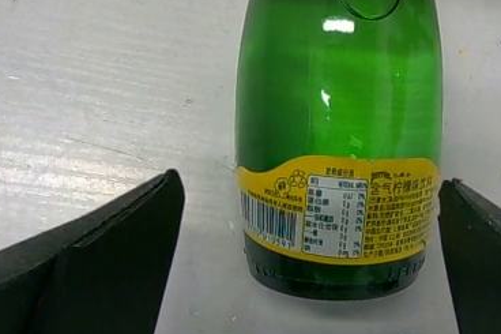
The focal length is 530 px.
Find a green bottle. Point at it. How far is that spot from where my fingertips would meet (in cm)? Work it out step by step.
Where the fingertips would meet: pixel (308, 189), depth ≈ 14.9 cm
Green bottle: pixel (339, 98), depth ≈ 14.8 cm
Ahead = object depth - fingertip depth = 14.8 - 14.9 = -0.1 cm
Right of the fingertips ≈ 0.9 cm
Down from the fingertips ≈ -2.5 cm
Distance = √(ahead² + right² + down²) = √((-0.1)² + 0.9² + (-2.5)²) = 2.7 cm
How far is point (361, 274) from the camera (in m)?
0.15
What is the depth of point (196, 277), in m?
0.20
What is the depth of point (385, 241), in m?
0.15
